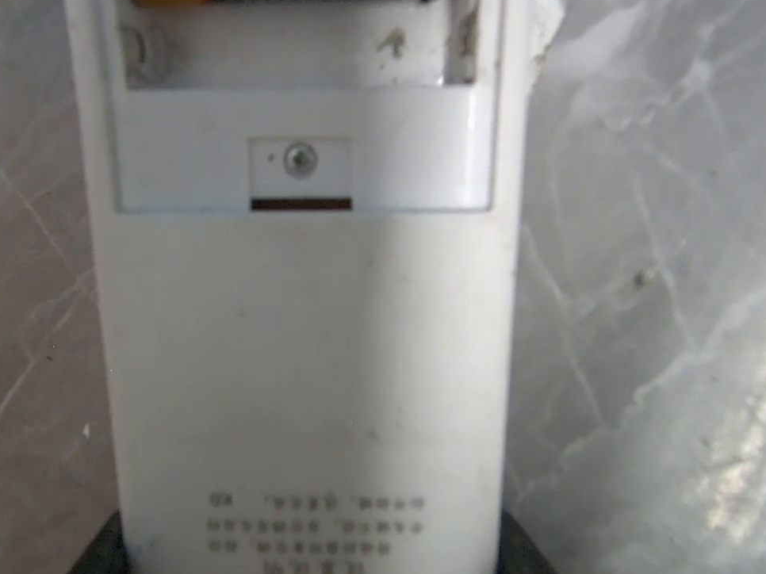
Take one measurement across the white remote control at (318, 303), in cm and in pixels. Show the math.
Real size ≈ 5.9 cm
Opposite edges: (99, 311), (514, 297)
Apparent size = √((514 − 99)² + (311 − 297)²) = 415 px
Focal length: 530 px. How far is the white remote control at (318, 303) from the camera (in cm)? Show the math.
Depth = focal length × real size / apparent size = 530 × 5.9 / 415 = 7.5 cm
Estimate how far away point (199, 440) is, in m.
0.079
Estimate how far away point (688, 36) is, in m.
0.075
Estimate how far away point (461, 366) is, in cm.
7.5
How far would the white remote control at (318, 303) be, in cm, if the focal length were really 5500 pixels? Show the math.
Depth = focal length × real size / apparent size = 5500 × 5.9 / 415 = 78.2 cm
